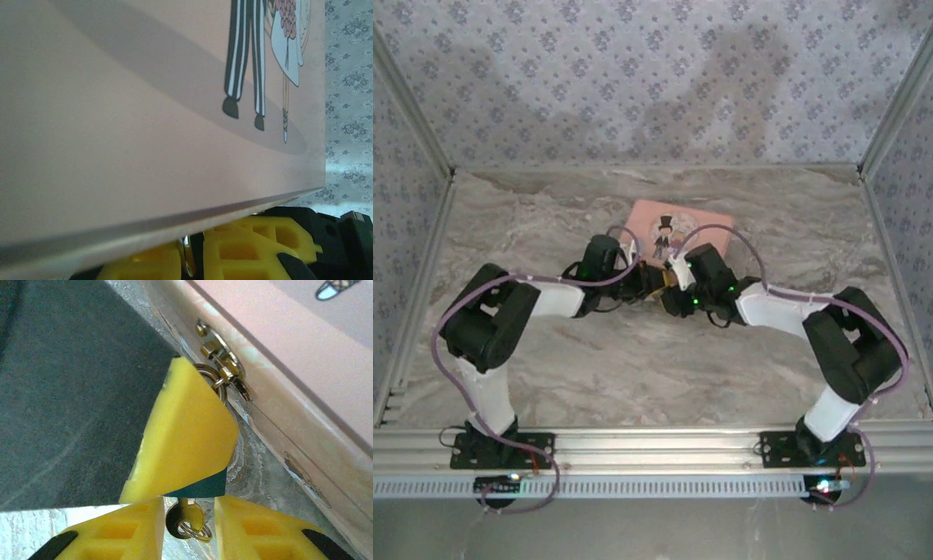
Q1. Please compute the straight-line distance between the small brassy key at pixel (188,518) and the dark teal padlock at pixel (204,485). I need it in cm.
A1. around 1.8 centimeters

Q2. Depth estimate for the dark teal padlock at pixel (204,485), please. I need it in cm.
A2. around 7.6 centimeters

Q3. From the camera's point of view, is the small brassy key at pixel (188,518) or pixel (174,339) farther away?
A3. pixel (174,339)

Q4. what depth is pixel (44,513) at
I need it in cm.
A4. around 16.0 centimeters

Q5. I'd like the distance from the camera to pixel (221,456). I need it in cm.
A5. around 6.8 centimeters

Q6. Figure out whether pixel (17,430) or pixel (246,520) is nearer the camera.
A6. pixel (17,430)

